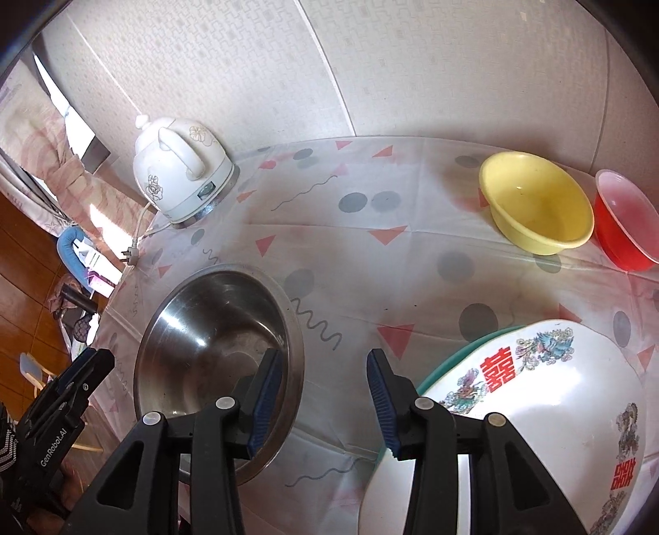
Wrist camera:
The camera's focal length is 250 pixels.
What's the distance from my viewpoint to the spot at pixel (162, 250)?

0.360 meters, roughly.

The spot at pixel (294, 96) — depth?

Approximately 0.289 meters.

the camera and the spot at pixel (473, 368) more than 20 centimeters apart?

No.

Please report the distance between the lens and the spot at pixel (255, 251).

It's about 0.270 meters away.

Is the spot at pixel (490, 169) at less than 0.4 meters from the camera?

Yes.

